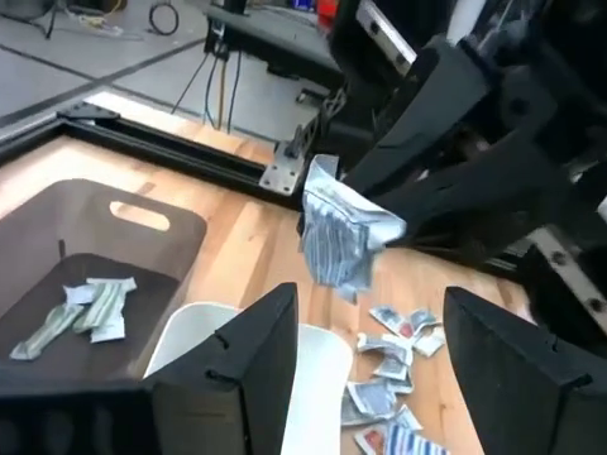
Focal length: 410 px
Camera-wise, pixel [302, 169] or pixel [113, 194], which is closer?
Pixel [113, 194]

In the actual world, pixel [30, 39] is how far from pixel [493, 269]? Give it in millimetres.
3568 mm

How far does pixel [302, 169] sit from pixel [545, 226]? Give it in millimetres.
539 mm

